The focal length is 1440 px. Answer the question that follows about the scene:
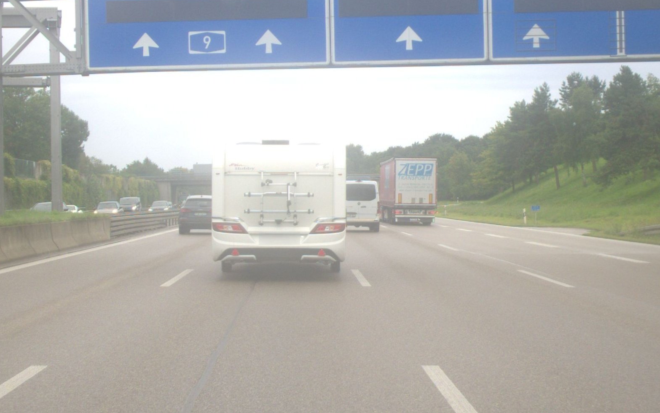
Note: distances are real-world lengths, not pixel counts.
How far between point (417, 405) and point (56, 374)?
11.5 feet

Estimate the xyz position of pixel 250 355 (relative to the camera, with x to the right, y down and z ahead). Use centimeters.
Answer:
(-77, 142, 1392)

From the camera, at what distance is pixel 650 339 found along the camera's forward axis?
15658 millimetres

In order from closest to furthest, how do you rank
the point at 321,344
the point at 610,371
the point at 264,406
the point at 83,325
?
1. the point at 264,406
2. the point at 610,371
3. the point at 321,344
4. the point at 83,325

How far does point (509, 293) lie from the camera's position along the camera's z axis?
23.4 m

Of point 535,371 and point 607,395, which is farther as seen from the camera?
point 535,371

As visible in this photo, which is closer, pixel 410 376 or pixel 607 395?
pixel 607 395

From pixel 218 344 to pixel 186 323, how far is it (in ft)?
8.38

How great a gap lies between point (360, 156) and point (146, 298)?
207 inches

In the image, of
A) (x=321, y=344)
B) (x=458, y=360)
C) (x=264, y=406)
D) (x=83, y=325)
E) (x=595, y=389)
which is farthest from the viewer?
(x=83, y=325)

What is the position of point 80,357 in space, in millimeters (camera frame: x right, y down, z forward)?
(-2367, 1427, 13677)

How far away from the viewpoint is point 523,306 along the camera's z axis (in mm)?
20259

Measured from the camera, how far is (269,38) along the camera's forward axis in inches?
1614

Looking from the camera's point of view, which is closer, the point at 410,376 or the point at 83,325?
the point at 410,376

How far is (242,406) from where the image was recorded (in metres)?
10.6

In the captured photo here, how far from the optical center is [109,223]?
159 feet

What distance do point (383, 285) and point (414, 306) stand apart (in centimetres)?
497

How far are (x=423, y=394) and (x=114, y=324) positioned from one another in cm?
681

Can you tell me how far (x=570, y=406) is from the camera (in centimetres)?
1059

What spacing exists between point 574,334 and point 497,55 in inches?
994

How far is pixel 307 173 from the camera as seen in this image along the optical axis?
2501 centimetres

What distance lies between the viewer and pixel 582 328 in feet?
55.8

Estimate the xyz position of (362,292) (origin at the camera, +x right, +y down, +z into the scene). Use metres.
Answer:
(0.52, 1.38, 23.26)
